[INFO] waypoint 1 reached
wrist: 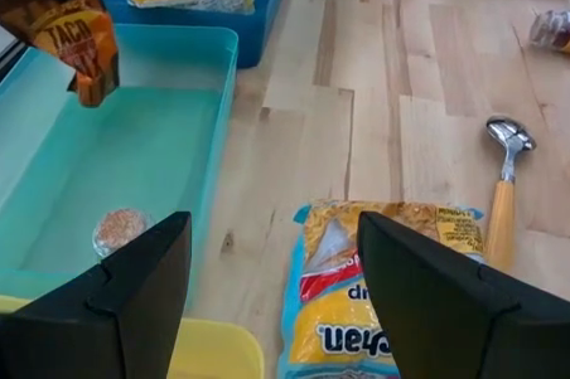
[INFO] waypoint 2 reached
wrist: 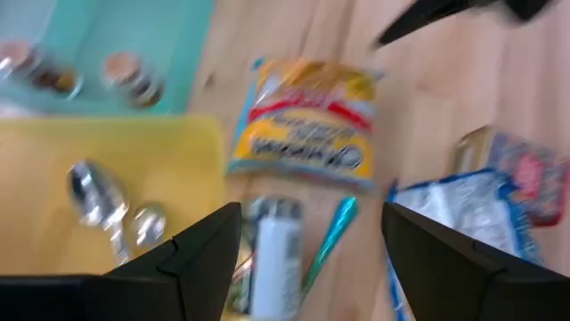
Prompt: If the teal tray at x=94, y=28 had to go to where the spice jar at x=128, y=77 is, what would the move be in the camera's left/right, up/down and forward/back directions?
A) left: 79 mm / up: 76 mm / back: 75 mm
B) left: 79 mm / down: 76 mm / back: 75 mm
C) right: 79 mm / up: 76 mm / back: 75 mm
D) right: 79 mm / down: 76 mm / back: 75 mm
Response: D)

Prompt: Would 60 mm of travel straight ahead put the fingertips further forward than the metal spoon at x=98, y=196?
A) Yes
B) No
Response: B)

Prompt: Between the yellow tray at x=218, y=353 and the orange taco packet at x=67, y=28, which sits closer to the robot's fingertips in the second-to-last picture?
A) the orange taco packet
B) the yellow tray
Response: B)

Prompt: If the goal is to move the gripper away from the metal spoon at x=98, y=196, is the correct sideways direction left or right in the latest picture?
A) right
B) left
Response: A)

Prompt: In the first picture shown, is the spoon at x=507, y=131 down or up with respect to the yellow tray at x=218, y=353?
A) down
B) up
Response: B)

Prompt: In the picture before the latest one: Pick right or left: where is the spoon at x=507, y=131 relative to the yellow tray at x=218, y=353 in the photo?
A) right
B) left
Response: A)

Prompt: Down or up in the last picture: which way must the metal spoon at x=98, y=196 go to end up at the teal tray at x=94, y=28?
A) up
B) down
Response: A)

